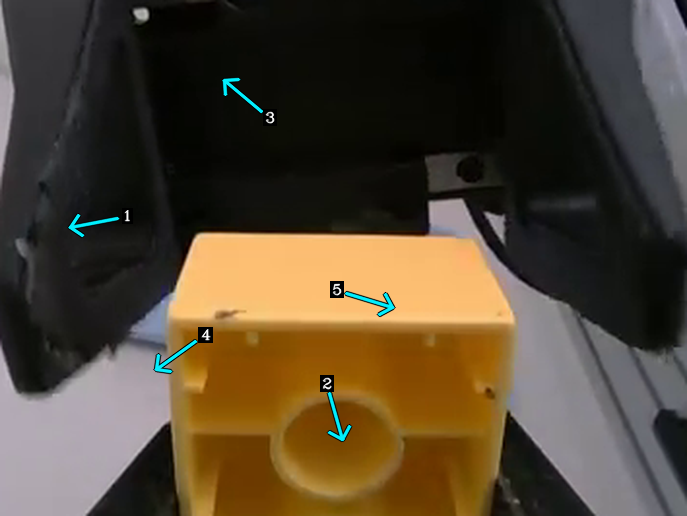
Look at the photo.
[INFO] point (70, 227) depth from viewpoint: 88 mm.
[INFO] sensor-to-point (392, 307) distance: 72 mm.
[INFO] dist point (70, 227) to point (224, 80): 60 mm.
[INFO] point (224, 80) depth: 140 mm.
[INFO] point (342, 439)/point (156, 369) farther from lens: Point (156, 369).
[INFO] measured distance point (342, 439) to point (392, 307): 16 mm.
